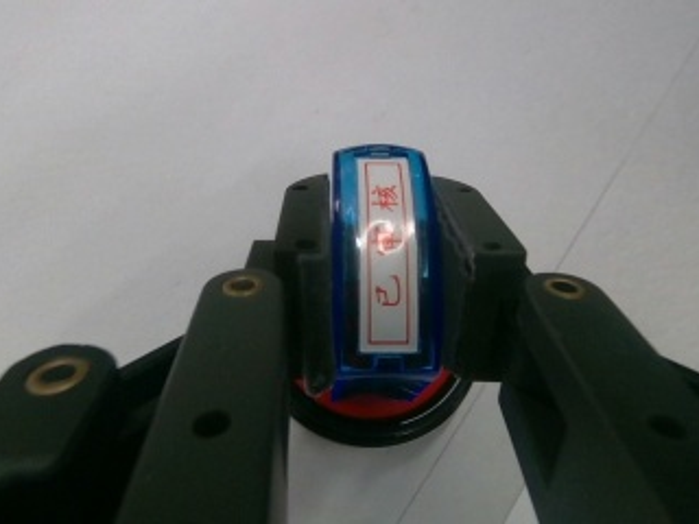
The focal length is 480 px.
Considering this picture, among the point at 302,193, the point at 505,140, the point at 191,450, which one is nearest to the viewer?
the point at 191,450

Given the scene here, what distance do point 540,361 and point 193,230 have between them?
0.120m

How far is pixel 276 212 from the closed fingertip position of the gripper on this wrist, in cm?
6.3

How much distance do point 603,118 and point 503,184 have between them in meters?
0.062

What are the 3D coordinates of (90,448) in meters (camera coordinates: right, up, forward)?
(-0.030, -0.022, 0.055)

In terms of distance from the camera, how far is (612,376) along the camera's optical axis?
6.0 centimetres

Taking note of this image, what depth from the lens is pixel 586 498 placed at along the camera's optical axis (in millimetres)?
58

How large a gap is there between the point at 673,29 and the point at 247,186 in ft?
0.733

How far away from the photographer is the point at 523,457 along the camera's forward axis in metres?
0.079

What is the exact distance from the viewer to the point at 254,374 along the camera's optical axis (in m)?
0.061

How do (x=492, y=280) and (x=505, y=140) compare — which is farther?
(x=505, y=140)

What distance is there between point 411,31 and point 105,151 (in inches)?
5.32

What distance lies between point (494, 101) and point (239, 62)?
105 mm

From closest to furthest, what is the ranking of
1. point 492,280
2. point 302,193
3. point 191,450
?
point 191,450 → point 492,280 → point 302,193

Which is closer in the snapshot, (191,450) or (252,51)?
(191,450)

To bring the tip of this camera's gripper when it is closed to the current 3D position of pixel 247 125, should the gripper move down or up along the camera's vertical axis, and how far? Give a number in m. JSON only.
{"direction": "up", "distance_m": 0.046}

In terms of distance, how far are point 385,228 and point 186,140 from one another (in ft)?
0.337

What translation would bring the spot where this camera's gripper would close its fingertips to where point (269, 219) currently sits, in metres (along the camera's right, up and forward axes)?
(-0.031, 0.010, 0.053)

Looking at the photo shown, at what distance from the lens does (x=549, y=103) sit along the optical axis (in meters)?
0.201

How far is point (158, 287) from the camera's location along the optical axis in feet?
0.482

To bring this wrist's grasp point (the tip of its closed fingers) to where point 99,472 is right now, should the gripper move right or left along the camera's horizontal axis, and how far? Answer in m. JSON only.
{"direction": "left", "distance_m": 0.034}

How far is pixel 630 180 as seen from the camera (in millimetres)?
190

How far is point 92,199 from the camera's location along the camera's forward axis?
15.5cm

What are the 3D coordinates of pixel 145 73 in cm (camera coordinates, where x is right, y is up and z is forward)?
(-7.8, 7.2, 17.9)

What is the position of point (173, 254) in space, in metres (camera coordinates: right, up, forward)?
(-0.057, 0.002, 0.152)

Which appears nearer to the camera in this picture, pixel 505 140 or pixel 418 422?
pixel 418 422

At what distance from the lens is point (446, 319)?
0.314 ft
